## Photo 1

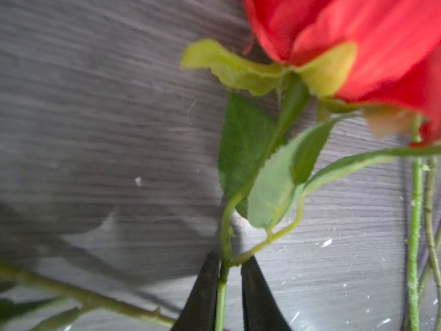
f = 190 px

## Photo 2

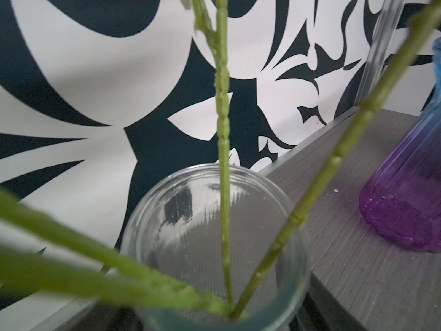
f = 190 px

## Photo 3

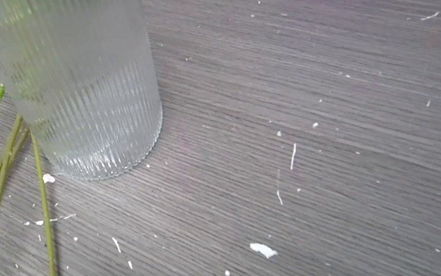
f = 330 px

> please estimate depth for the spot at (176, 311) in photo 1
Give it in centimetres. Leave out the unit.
10
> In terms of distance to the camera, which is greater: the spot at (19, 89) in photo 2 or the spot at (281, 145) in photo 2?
spot at (281, 145) in photo 2
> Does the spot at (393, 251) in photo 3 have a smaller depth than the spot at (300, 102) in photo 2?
Yes.
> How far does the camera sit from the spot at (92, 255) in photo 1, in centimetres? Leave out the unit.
8
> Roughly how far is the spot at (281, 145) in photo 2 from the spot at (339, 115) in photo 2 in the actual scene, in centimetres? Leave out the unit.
28
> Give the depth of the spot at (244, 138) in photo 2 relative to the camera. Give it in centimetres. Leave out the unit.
36
